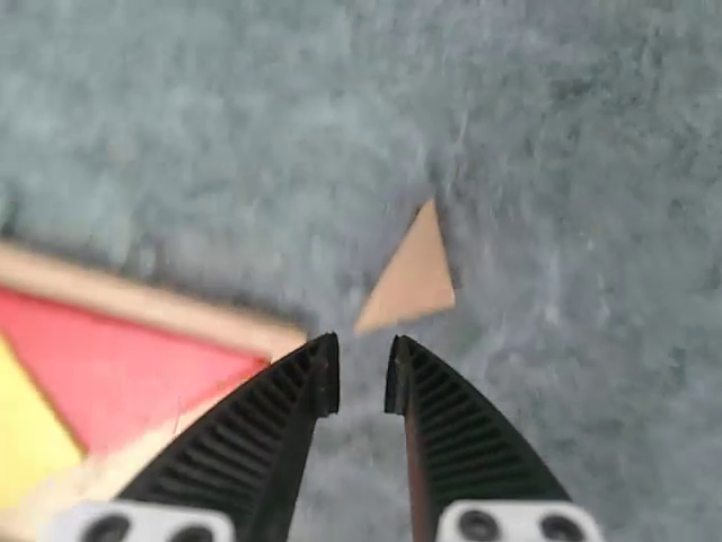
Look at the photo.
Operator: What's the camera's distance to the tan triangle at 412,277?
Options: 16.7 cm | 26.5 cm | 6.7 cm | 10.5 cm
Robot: 16.7 cm
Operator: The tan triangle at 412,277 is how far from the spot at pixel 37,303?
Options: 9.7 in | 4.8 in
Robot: 4.8 in
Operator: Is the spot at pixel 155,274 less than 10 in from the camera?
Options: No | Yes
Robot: Yes
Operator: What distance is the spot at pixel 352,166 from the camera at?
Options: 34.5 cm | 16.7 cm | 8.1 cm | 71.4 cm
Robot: 16.7 cm
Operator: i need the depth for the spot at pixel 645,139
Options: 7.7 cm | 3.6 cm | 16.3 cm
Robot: 16.3 cm
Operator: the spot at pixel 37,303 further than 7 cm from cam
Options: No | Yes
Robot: Yes
